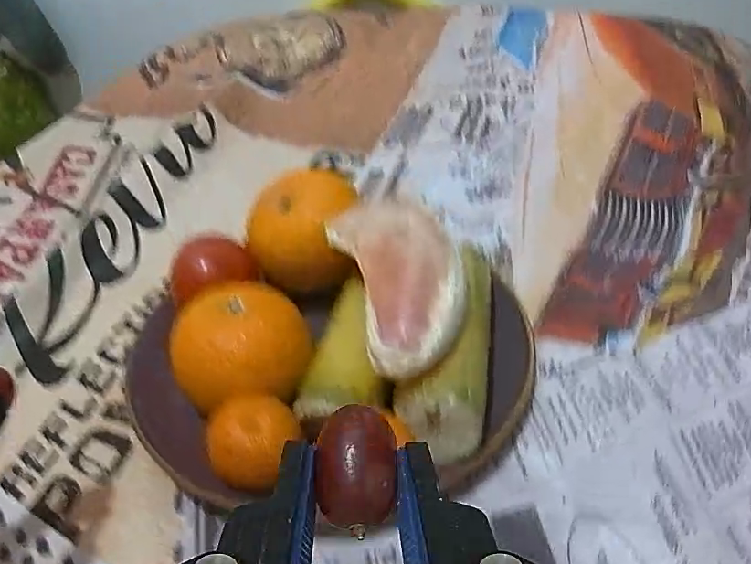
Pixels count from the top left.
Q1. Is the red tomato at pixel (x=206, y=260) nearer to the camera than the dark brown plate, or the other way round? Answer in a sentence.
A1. Depth-wise, of the dark brown plate and the red tomato at pixel (x=206, y=260), the nearer is the dark brown plate.

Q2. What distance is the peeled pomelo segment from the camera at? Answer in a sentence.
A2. From where the picture was taken, the peeled pomelo segment is about 227 millimeters away.

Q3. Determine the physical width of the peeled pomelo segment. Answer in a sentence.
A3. The peeled pomelo segment has a width of 41 millimeters.

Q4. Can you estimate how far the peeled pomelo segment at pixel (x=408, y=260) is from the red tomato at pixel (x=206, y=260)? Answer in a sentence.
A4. The 3D distance between the red tomato at pixel (x=206, y=260) and the peeled pomelo segment at pixel (x=408, y=260) comes to 107 millimeters.

